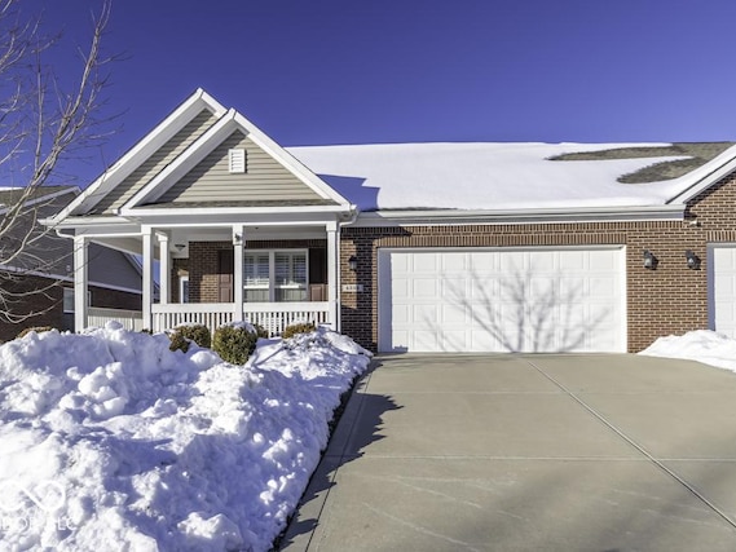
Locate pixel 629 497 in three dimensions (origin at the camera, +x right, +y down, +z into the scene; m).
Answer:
(1.94, 1.64, 3.83)

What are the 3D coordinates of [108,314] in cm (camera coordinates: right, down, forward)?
(-675, 101, 1354)

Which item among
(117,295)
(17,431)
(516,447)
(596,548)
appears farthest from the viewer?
(117,295)

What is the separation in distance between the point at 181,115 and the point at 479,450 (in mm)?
11673

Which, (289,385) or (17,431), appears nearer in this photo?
(17,431)

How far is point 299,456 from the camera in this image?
4279mm

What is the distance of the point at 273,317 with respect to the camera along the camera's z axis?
11.4 m

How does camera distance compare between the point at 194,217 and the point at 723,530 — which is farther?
the point at 194,217

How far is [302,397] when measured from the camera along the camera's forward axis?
561cm

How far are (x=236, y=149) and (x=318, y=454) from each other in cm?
881

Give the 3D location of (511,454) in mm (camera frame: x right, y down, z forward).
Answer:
(1313, 1633, 4739)

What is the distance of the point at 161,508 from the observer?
9.96 feet

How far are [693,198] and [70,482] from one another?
12.0 meters

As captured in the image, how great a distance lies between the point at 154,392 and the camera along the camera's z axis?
16.9 feet

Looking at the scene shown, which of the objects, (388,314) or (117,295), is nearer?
(388,314)

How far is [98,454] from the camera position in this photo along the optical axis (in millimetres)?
3245

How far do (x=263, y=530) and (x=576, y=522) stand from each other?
206cm

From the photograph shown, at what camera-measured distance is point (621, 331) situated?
36.4ft

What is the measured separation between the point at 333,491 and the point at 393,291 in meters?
7.71

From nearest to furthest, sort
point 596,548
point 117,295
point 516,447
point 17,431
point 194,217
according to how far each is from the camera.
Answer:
point 596,548 < point 17,431 < point 516,447 < point 194,217 < point 117,295

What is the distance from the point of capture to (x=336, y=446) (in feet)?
16.4

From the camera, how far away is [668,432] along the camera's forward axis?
5.32 meters

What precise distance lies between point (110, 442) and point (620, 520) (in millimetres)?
3468
